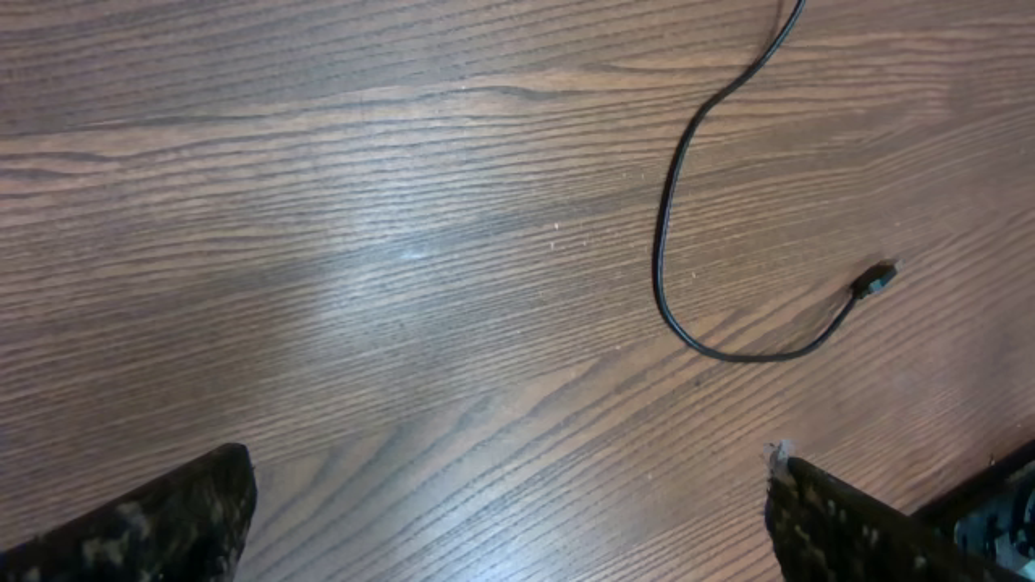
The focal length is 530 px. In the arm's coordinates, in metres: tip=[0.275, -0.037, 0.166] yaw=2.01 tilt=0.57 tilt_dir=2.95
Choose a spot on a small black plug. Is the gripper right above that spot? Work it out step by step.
Small black plug: at (875, 280)
Where the gripper would land: (389, 356)
Offset right in the picture ≈ 0.342 m
Offset up in the picture ≈ 0.044 m
Picture right, in the arm's axes = (cos(yaw), sin(yaw)) = (cos(2.01), sin(2.01)) = (-0.425, 0.905)
Picture up, in the arm's axes = (-sin(yaw), cos(yaw)) = (-0.905, -0.425)
Move = offset right × picture right + offset up × picture up = 0.342 × (-0.425, 0.905) + 0.044 × (-0.905, -0.425) = (-0.185, 0.291) m
New position = tip + move = (0.275, -0.037) + (-0.185, 0.291) = (0.090, 0.254) m
Length of the move = √((-0.185)² + 0.291²) = 0.345 m
Lined up (within 0.02 m)? 0.345 ≥ 0.02, so no
